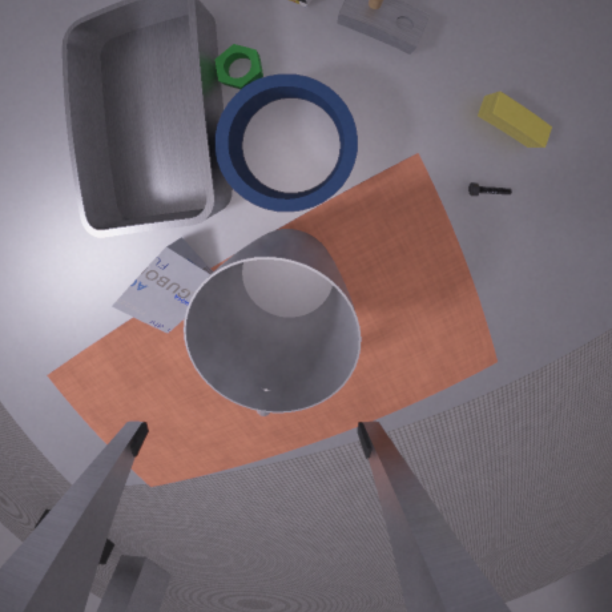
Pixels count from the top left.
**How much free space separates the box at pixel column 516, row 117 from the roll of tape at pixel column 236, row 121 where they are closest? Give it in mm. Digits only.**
109

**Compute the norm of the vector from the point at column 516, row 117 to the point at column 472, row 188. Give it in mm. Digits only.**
69

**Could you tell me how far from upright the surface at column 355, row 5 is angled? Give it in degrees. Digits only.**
90

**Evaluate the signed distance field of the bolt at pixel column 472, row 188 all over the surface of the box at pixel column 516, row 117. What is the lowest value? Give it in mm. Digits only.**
42

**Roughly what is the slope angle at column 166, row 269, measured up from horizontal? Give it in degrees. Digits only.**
31

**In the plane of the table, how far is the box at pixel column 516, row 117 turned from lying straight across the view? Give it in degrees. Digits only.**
21

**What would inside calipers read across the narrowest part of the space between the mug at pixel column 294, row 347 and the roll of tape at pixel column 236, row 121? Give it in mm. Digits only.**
16

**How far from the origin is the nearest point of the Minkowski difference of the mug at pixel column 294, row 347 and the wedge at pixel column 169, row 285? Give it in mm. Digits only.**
18

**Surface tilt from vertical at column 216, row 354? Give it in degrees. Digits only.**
3

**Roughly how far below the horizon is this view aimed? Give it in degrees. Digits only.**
66

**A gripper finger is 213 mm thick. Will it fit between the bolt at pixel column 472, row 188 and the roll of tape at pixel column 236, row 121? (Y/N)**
N.

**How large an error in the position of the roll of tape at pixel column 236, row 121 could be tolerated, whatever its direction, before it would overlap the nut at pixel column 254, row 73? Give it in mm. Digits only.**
11

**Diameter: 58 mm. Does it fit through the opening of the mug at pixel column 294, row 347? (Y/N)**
Y.

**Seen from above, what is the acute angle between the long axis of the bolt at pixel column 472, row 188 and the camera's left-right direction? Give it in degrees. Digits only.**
2

